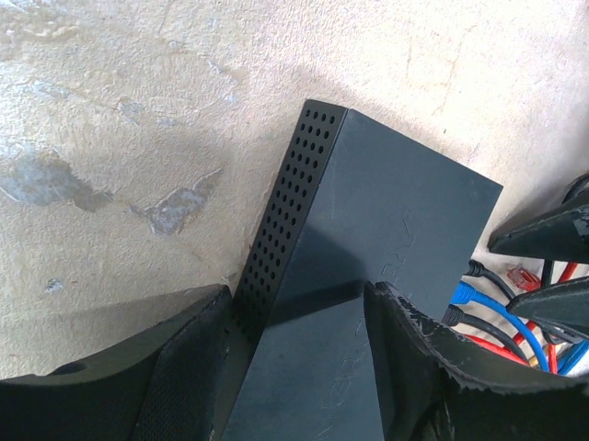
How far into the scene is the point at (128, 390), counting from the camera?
~64 mm.
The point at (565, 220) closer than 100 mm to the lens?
No.
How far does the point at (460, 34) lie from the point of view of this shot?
~163 mm.
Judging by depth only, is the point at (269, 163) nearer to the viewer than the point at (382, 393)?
No.
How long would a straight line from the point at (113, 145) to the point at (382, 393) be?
~108 mm.
